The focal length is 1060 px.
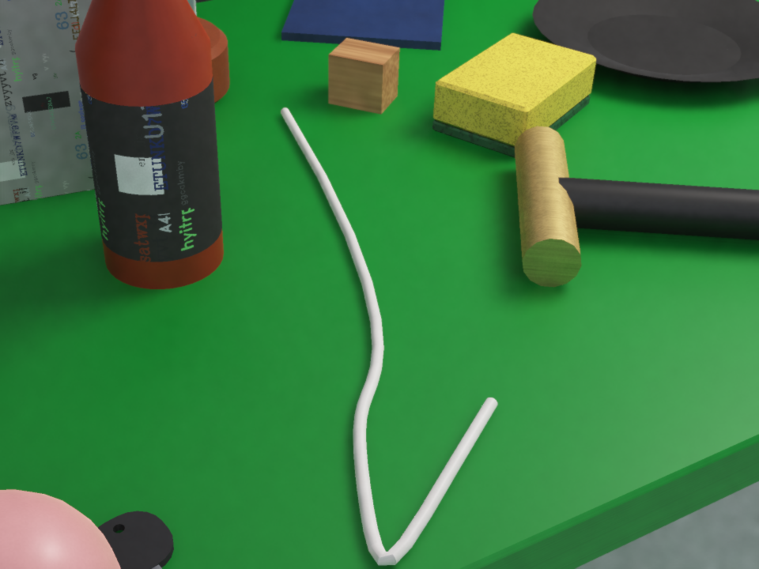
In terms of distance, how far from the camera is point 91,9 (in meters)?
0.422

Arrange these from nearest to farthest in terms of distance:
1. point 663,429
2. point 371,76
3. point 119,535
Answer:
point 119,535, point 663,429, point 371,76

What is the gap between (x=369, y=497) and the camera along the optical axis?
0.374 m

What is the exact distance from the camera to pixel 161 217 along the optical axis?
45.6 centimetres

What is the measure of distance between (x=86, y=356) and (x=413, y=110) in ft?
0.905

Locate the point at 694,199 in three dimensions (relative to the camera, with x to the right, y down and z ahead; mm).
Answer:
(153, -41, 513)

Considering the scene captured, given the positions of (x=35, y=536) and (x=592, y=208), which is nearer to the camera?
(x=35, y=536)

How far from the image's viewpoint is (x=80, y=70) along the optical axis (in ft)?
1.413

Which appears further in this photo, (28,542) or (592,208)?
(592,208)

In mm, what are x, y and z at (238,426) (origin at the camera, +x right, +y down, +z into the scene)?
(-54, 55, 408)

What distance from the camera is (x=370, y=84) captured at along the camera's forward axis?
61.9 cm

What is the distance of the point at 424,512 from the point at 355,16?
453 mm

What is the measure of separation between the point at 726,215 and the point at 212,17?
0.396 m

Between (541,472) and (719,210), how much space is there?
0.190 m

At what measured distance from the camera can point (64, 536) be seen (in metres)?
0.285

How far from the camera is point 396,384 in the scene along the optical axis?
43.1 cm

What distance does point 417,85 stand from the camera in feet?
2.169

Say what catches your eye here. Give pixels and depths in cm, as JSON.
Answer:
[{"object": "sponge", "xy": [512, 92], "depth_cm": 58.6}, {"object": "block", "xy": [363, 75], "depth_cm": 61.7}]
